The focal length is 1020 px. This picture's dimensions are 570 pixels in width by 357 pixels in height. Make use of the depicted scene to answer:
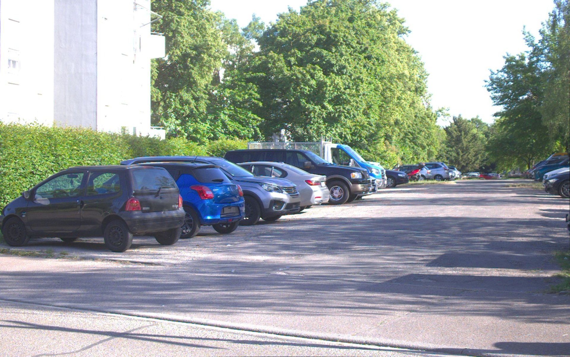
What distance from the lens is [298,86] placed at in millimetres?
75502

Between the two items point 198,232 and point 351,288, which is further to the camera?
point 198,232

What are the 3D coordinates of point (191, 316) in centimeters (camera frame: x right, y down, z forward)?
(-99, 152, 1100)

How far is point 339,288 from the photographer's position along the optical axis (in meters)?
12.5

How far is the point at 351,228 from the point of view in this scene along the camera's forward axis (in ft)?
68.3

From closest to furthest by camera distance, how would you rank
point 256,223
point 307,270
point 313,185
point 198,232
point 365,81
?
point 307,270, point 198,232, point 256,223, point 313,185, point 365,81

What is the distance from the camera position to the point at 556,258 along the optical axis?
15.1 meters

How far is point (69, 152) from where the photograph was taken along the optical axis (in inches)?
1199

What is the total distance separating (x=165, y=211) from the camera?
17.5m

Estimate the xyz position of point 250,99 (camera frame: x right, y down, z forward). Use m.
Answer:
(-2.49, -5.71, 77.79)

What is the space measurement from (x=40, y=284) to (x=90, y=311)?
220 centimetres

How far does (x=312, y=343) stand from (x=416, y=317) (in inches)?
67.4

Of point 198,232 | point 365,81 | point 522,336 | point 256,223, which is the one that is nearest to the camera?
point 522,336

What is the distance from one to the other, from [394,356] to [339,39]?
229 ft

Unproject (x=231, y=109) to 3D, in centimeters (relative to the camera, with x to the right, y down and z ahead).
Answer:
(-383, -483, 7528)

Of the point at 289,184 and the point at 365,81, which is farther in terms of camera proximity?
the point at 365,81

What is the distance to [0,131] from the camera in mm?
26647

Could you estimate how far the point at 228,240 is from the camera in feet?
61.4

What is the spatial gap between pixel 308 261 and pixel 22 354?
7141 mm

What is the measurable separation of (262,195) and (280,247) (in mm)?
6251

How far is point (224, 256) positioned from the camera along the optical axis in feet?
53.1

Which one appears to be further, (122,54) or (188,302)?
(122,54)

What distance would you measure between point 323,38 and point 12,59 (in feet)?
123
